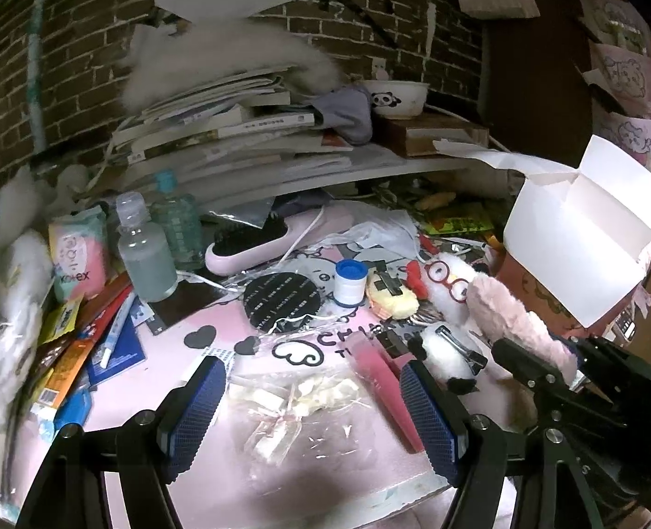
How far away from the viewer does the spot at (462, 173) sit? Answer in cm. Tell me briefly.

From where the picture was taken, the spot at (462, 173) is about 43.9 centimetres away.

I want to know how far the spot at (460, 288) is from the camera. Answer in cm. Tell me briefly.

The camera sees the spot at (460, 288) at a depth of 22.2 centimetres.

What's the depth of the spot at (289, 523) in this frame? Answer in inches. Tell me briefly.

Seen from the camera, the spot at (289, 523) lies at a depth of 4.2 inches.

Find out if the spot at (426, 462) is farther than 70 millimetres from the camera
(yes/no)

Yes.

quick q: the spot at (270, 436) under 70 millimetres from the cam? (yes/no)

No.

